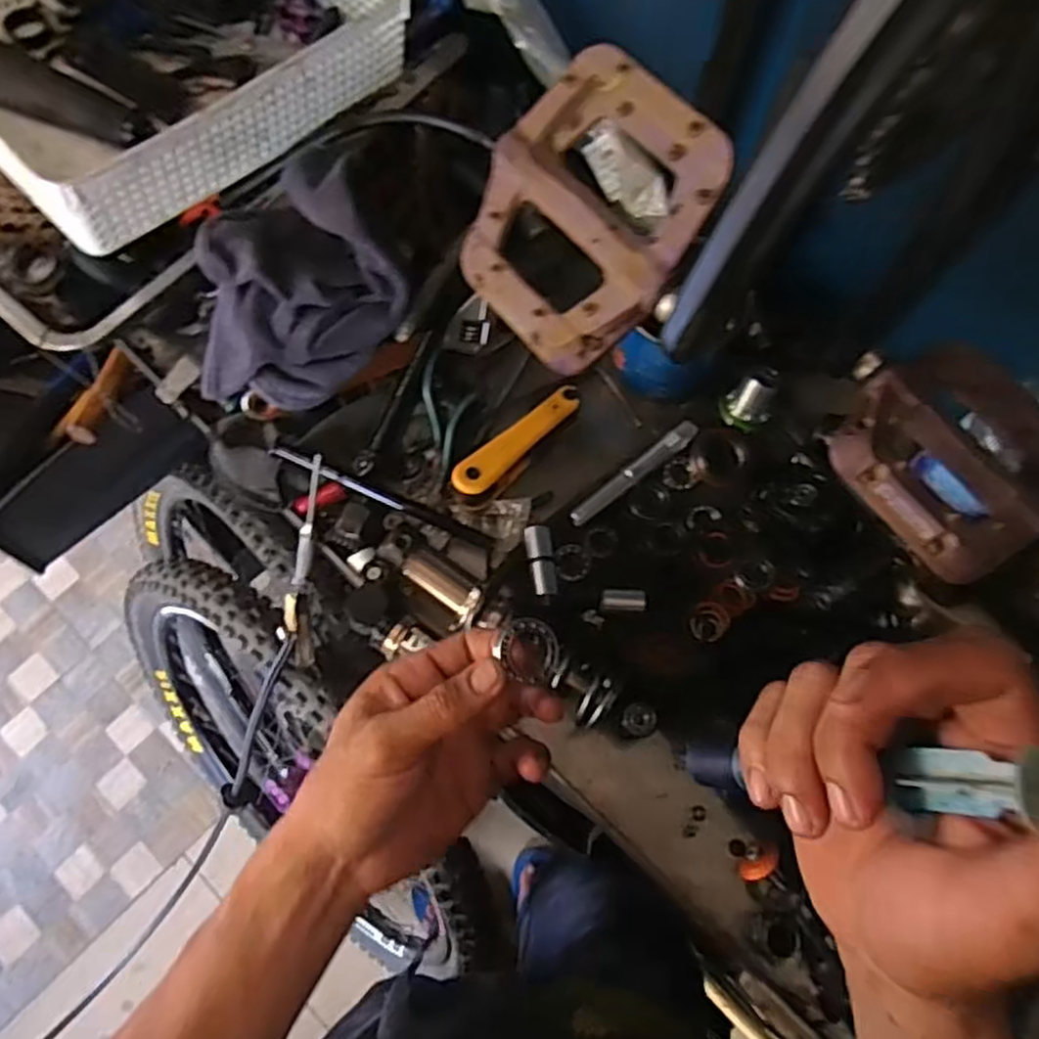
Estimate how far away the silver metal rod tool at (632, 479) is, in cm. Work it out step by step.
Edge pixels: (571, 521), (696, 425)
Actual size across the line of sight ~ 12.9 cm
Size in the image = sqrt((696 - 571)**2 + (521 - 425)**2) = 158 px
Focal length ~ 750 px
Depth = focal length * actual size / size in the image = 750 * 12.9 / 158 = 61.2 cm
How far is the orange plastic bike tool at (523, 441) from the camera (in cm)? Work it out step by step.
Edge pixels: (455, 491), (579, 399)
Actual size across the line of sight ~ 12.3 cm
Size in the image = sqrt((579 - 455)**2 + (491 - 399)**2) = 154 px
Depth = focal length * actual size / size in the image = 750 * 12.3 / 154 = 59.9 cm
